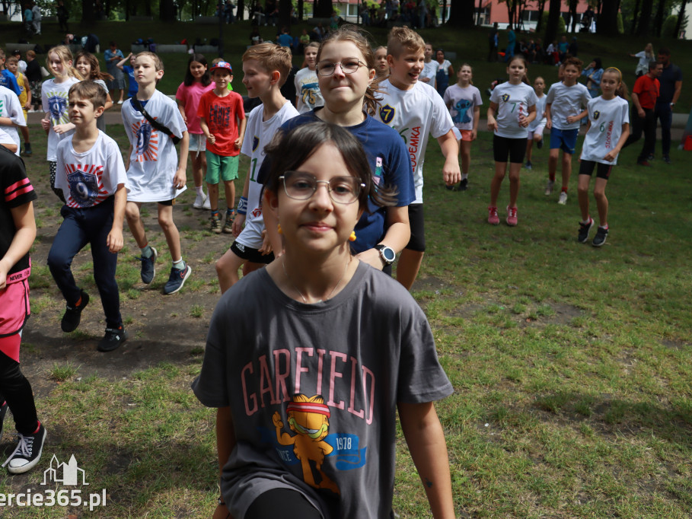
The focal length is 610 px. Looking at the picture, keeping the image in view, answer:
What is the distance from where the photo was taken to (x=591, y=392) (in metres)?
4.57

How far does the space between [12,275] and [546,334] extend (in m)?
4.33

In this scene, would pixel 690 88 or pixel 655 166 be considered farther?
pixel 690 88

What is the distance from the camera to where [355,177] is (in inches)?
70.7

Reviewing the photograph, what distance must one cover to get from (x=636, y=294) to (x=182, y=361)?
15.9 ft

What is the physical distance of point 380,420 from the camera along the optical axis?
1908mm

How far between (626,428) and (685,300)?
3.11 metres

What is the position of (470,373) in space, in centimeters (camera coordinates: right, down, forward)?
(96, 87, 475)

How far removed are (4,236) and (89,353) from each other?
2.03 m

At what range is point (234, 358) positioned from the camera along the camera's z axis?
1.85 metres

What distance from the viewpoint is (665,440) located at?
3.99 m

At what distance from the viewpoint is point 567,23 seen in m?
63.0

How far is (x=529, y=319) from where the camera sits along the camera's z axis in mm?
5967

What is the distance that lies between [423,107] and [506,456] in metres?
2.55

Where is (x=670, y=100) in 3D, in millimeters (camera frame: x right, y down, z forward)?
(8158, -3995, 15701)

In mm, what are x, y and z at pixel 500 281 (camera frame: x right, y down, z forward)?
(1748, 254, 7010)

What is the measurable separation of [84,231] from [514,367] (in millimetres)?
3535

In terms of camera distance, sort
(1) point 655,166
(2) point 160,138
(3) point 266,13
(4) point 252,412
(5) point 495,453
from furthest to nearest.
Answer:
(3) point 266,13
(1) point 655,166
(2) point 160,138
(5) point 495,453
(4) point 252,412

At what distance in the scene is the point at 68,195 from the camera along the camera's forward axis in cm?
476

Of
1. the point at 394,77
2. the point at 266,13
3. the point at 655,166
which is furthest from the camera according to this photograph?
the point at 266,13

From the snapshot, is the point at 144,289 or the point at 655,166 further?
the point at 655,166

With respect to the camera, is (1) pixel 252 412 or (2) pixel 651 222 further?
(2) pixel 651 222

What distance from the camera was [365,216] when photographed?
9.37ft
